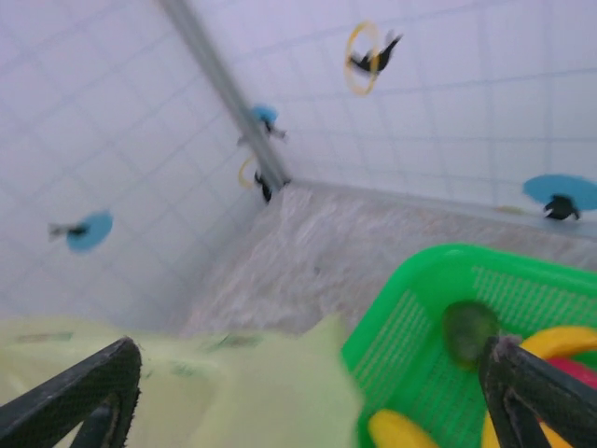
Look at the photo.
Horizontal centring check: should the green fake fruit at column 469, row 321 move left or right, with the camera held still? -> left
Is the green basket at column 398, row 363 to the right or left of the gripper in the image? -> right
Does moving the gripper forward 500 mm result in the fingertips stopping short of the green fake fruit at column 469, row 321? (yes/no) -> no
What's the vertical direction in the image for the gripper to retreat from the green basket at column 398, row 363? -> up
